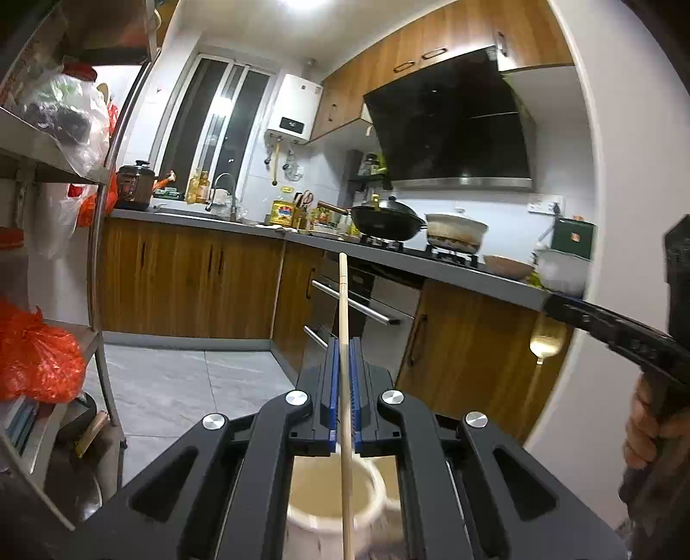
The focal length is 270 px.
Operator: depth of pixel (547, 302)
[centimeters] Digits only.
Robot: 16.1
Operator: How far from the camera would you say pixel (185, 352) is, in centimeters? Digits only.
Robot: 136.3
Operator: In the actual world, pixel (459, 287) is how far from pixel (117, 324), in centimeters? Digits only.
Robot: 167.9
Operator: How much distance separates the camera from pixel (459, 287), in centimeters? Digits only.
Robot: 59.5
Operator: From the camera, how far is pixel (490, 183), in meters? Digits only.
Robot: 1.001
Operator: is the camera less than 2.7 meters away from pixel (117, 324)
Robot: Yes.
